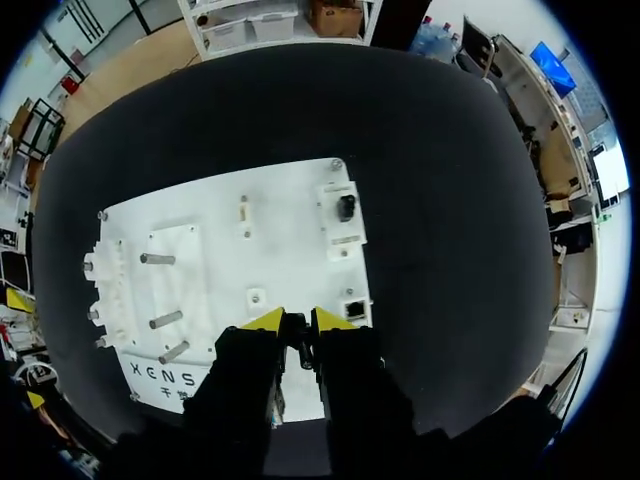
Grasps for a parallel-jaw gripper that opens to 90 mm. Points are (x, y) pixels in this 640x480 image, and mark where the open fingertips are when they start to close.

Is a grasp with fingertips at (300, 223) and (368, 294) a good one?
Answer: No

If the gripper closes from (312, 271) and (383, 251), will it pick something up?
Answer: No

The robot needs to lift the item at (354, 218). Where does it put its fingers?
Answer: [[308, 224], [373, 213]]

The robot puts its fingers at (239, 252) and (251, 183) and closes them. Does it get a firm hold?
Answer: Yes

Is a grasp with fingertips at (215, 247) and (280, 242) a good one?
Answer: No

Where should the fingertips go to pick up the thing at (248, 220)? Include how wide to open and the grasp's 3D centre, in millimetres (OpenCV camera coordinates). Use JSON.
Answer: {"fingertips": [[226, 218], [265, 217]], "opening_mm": 34, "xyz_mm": [-53, -14, 172]}

